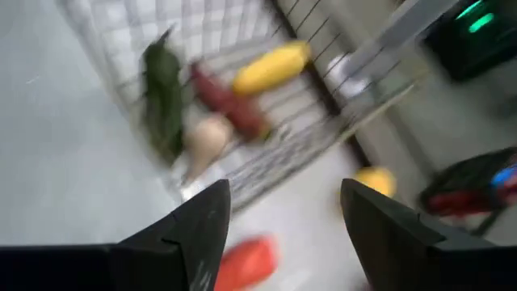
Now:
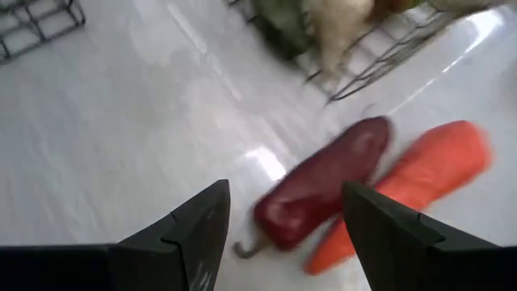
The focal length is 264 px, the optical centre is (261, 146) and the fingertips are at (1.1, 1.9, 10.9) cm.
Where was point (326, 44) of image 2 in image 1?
[196, 159]
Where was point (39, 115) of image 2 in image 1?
out of view
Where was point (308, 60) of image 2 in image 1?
[180, 162]
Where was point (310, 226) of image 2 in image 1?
out of view
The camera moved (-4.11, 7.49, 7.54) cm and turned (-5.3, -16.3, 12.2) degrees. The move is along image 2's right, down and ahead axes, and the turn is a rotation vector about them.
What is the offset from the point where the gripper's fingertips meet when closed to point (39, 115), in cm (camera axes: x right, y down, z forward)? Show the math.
In image 1: out of view, so can't triangulate
Depth by eye ≈ 21.2 cm
Right of the camera ≈ -18.2 cm
Down from the camera ≈ -2.6 cm
From the fingertips = (right, down, depth) − fingertips = (-18.2, -2.6, 21.2) − (1.1, 1.9, 10.9) = (-19.3, -4.5, 10.3) cm
If I closed now, would that point be between the fingertips? no
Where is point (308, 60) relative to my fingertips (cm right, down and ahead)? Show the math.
In image 1: (180, 162)
Lens distortion: small
Corrected for the turn = (180, 162) rotated by (5.3, 16.3, -12.2) degrees = (260, 146)
Disparity in y = 146 − 60 = 86 px
Pixels from centre = 146 − 146 = 0 px
Depth = (focal length × move down − pixels from centre × move ahead) / disparity = (264 × 7.49 − 0 × 7.54) / 86 = (1977.36 − 0) / 86 = 1977.36 / 86 = 23.0 cm
Right of the camera = (x − centre x) × depth / focal length = (308 − 261) × 23.0 / 264 = 4.1 cm
Down from the camera = (y − centre y) × depth / focal length = (60 − 146) × 23.0 / 264 = -7.5 cm
From the fingertips = (right, down, depth) − fingertips = (4.1, -7.5, 23.0) − (1.1, 1.9, 10.9) = (3.0, -9.4, 12.1) cm
If I closed now, would that point be between the fingertips? no
